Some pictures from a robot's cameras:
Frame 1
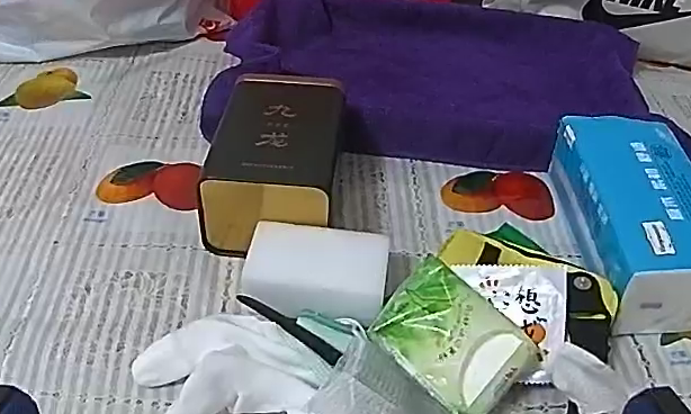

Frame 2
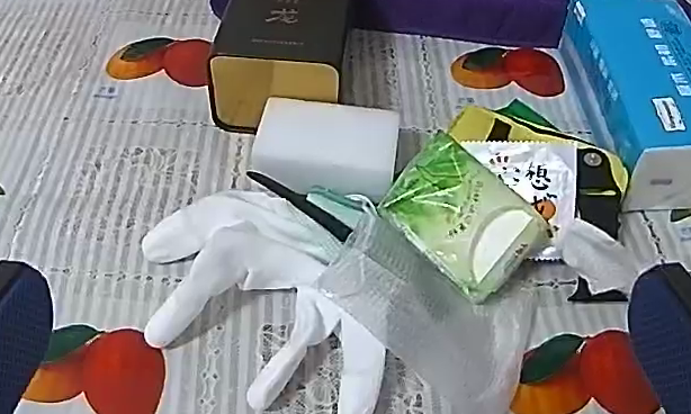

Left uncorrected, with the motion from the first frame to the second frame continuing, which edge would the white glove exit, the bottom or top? Top.
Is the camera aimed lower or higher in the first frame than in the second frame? Higher.
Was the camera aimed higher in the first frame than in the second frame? Yes.
